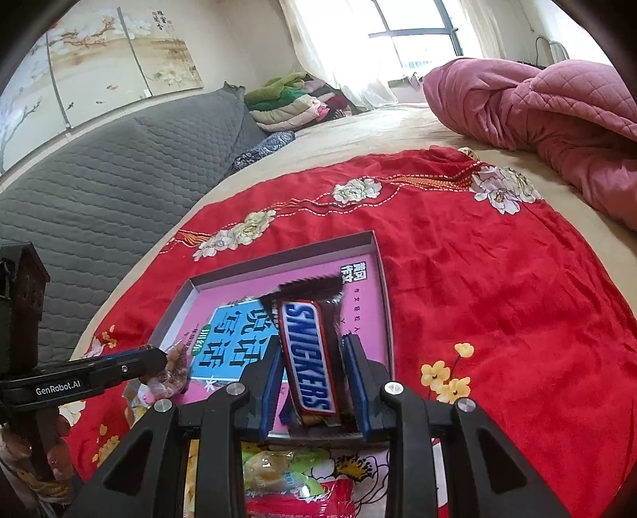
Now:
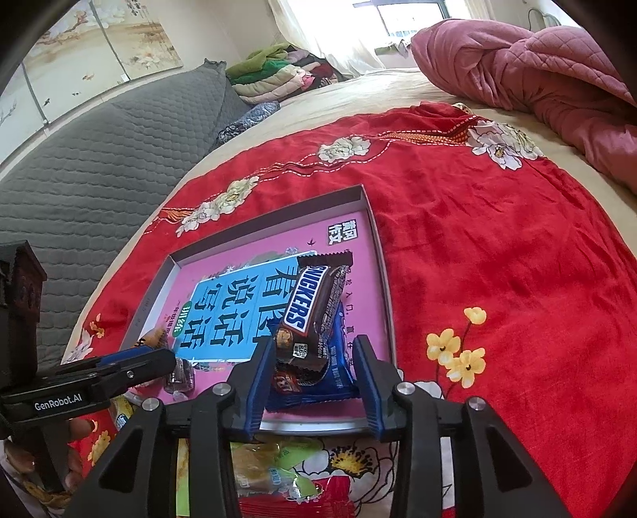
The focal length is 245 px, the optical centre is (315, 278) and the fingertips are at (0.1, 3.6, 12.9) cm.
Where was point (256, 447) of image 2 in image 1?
[273, 453]
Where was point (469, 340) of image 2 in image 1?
[457, 371]
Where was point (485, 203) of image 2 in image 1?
[481, 249]
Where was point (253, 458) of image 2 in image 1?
[271, 462]
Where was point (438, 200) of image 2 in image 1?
[440, 247]
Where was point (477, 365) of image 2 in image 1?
[462, 391]
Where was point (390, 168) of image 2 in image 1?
[398, 213]
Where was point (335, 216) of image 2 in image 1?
[347, 257]
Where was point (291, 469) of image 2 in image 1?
[302, 474]
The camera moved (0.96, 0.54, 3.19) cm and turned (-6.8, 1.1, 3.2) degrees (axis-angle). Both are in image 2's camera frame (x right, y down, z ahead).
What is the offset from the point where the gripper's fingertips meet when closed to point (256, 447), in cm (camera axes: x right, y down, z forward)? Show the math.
In image 1: (273, 453)
Lens distortion: too large to triangulate
Depth ≈ 11.8 cm
Right of the camera ≈ -3.5 cm
Down from the camera ≈ 10.0 cm
From the fingertips = (right, down, depth) − fingertips = (-3.5, 10.0, 11.8) − (0.1, 3.6, 12.9) = (-3.6, 6.4, -1.1) cm
If I closed now, would that point be between the fingertips? no
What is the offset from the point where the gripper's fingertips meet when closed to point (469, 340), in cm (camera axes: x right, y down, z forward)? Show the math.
In image 1: (457, 371)
Lens distortion: too large to triangulate
Depth ≈ 13.1 cm
Right of the camera ≈ 9.9 cm
Down from the camera ≈ 4.0 cm
From the fingertips = (right, down, depth) − fingertips = (9.9, 4.0, 13.1) − (0.1, 3.6, 12.9) = (9.8, 0.4, 0.2) cm
If I closed now, would that point be between the fingertips? no
